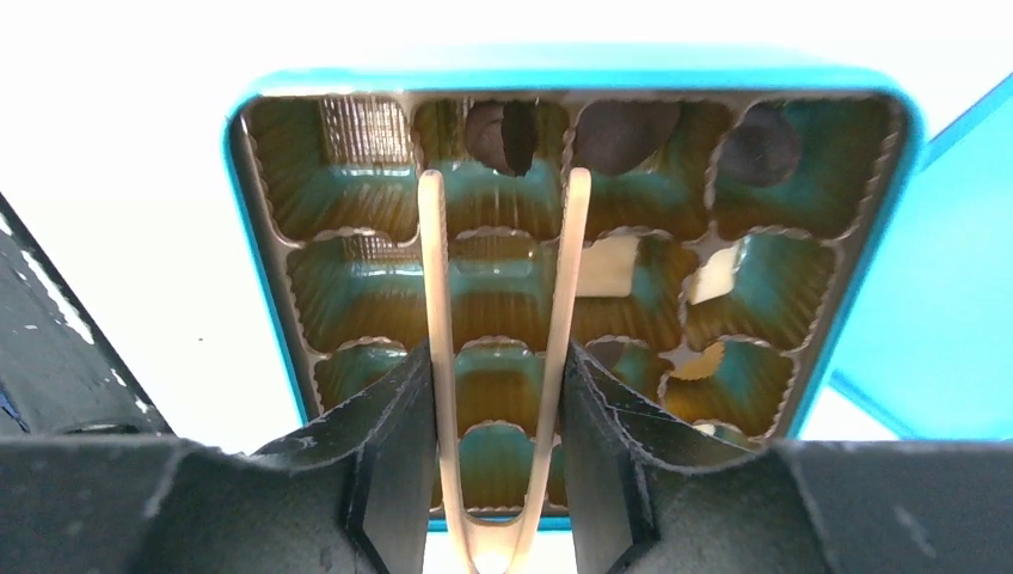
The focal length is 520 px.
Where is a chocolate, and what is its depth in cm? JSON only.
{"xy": [761, 152], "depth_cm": 16.2}
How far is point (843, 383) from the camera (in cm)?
24.7
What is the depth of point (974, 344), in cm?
23.7
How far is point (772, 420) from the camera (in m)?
0.195
